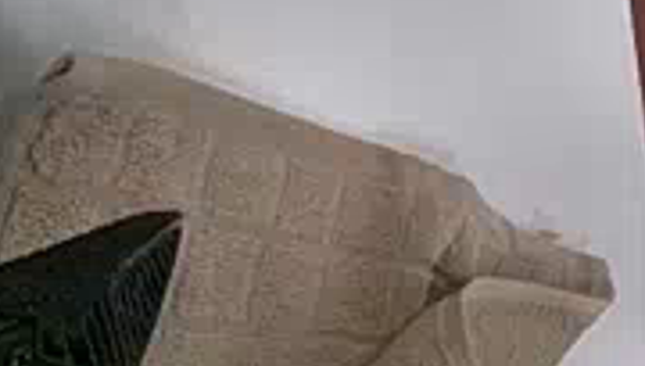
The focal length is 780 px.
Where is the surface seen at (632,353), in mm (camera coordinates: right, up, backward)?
(203, -113, -499)

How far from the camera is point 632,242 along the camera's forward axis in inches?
18.95

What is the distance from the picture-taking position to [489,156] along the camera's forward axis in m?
0.378

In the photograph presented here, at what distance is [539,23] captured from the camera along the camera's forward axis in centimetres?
38.5

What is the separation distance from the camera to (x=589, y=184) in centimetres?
43.6

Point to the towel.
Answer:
(259, 209)

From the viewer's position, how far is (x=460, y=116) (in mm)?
365

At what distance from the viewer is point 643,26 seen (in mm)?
2254

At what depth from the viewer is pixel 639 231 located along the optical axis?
48.5cm

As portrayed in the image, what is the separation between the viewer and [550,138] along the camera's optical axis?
1.327 feet

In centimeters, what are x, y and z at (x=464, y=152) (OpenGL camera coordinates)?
(6.8, 1.4, -37.0)
